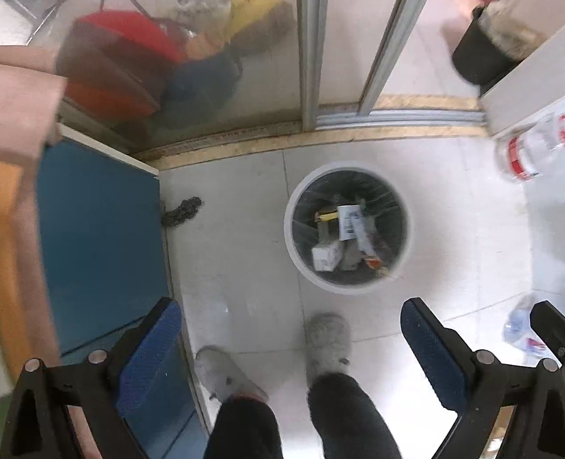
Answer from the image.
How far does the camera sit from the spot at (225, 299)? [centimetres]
Roughly 75.2 centimetres.
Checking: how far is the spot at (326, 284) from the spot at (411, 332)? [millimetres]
390 millimetres
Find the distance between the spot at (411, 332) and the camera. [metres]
Around 0.099 metres.
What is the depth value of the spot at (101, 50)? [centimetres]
29.4 centimetres.
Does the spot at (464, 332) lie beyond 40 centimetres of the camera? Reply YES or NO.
YES
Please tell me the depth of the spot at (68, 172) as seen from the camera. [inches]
Roughly 12.8 inches.
